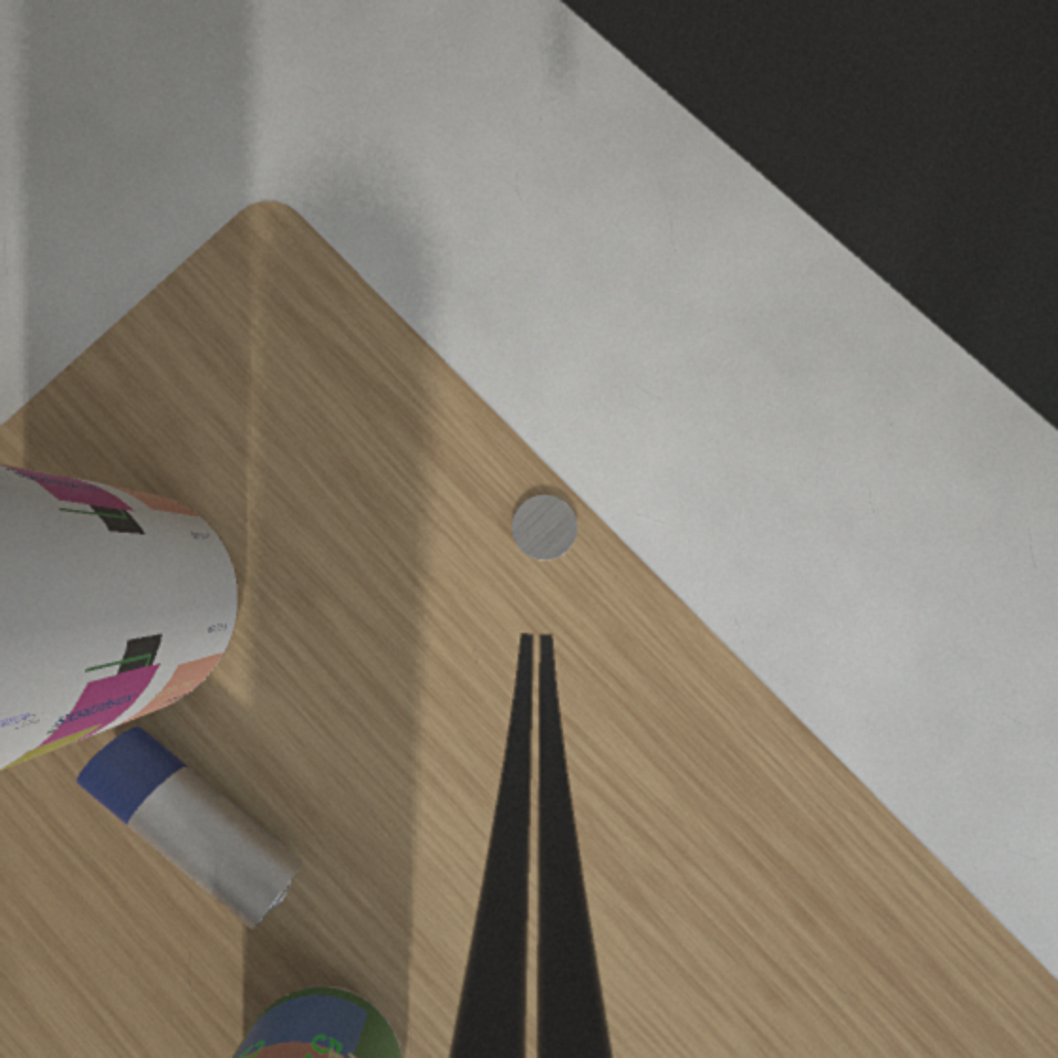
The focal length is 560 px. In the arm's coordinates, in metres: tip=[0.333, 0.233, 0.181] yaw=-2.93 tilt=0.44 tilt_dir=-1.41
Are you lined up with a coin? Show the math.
Coin: at (545, 528)
Where the gripper would land: (530, 612)
Gap right in the image ~ 0.005 m
Gap up in the image ~ 0.030 m
Image right, in the arm's axes = (cos(yaw), sin(yaw)) = (cos(-2.93), sin(-2.93)) = (-0.978, -0.210)
Image up, in the arm's axes = (-sin(yaw), cos(yaw)) = (0.210, -0.978)
Move = gap right * image right + gap up * image up = 0.005 * (-0.978, -0.210) + 0.030 * (0.210, -0.978) = (0.001, -0.030) m
Target = tip + move = (0.333, 0.233) + (0.001, -0.030) = (0.334, 0.203) m
Length of the move = sqrt(0.001**2 + (-0.030)**2) = 0.030 m
Lined up (within 0.02 m)? 0.030 >= 0.02, so no
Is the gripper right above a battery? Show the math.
Battery: at (191, 824)
Where the gripper would land: (530, 612)
Gap right in the image ~ -0.100 m
Gap up in the image ~ -0.062 m
Image right, in the arm's axes = (cos(yaw), sin(yaw)) = (cos(-2.93), sin(-2.93)) = (-0.978, -0.210)
Image up, in the arm's axes = (-sin(yaw), cos(yaw)) = (0.210, -0.978)
Move = gap right * image right + gap up * image up = -0.100 * (-0.978, -0.210) + (-0.062) * (0.210, -0.978) = (0.085, 0.082) m
Target = tip + move = (0.333, 0.233) + (0.085, 0.082) = (0.418, 0.315) m
Length of the move = sqrt(0.085**2 + 0.082**2) = 0.118 m
Lined up (within 0.02 m)? 0.118 >= 0.02, so no
